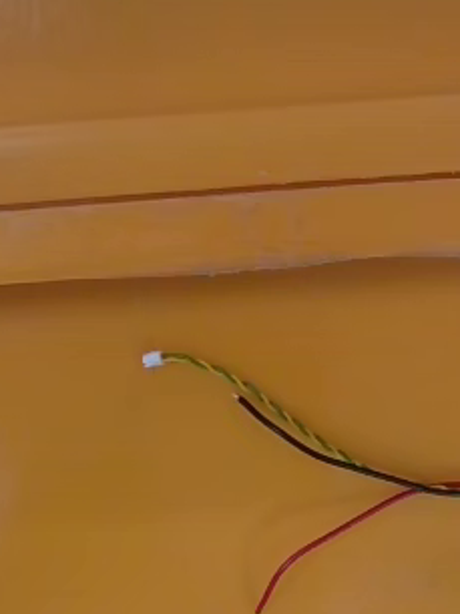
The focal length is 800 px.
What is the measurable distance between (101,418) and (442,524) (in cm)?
11.5

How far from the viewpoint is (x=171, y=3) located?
225 mm

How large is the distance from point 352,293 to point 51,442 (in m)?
0.103

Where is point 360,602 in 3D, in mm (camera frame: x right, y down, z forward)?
(44, 98, 253)

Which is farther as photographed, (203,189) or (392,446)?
(392,446)

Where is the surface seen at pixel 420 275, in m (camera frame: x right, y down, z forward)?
(0.056, -0.009, 0.236)

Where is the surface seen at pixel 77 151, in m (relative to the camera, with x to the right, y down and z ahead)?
(-0.031, -0.031, 0.169)

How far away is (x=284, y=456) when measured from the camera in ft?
0.803

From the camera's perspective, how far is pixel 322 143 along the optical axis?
0.168 metres

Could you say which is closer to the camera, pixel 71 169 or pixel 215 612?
pixel 71 169

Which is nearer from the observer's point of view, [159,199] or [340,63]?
[159,199]

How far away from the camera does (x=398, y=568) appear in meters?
0.252

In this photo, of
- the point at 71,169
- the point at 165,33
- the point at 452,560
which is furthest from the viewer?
the point at 452,560

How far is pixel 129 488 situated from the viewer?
0.246 m

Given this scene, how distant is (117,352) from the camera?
23.9 cm

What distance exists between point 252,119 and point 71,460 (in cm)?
12.7

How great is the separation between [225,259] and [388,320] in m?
0.083

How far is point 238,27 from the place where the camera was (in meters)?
0.226

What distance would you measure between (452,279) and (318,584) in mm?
107

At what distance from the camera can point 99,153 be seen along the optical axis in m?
0.168

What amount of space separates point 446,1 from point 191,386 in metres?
0.127

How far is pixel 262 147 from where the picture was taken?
0.551 ft

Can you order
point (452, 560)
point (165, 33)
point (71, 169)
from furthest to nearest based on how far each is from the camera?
point (452, 560) > point (165, 33) > point (71, 169)
